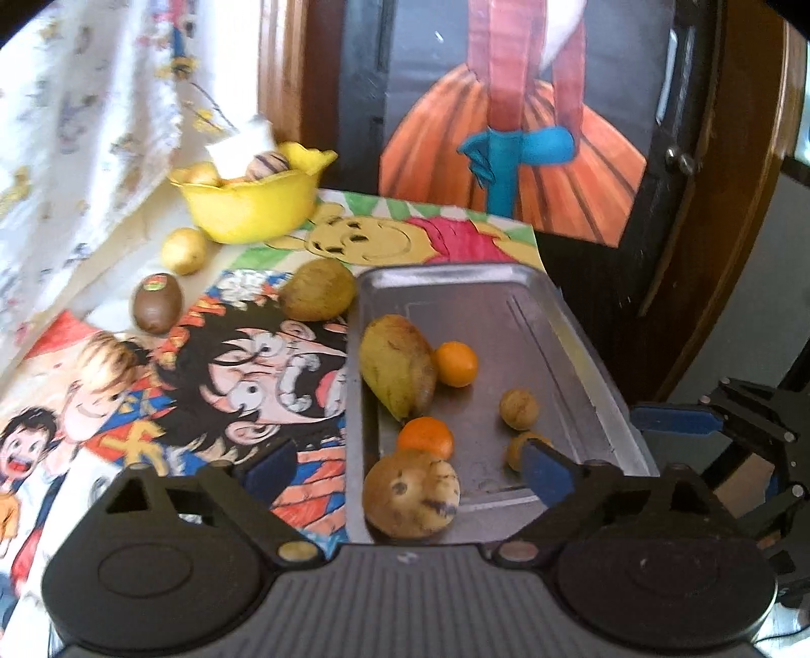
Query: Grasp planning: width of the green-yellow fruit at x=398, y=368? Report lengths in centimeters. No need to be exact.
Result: 7
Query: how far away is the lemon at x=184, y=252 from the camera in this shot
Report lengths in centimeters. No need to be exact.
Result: 35
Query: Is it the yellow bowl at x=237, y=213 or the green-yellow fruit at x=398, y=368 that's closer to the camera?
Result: green-yellow fruit
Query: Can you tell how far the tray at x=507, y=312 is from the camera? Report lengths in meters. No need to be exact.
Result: 0.35
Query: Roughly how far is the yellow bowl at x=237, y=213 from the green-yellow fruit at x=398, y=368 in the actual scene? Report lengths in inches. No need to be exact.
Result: 11
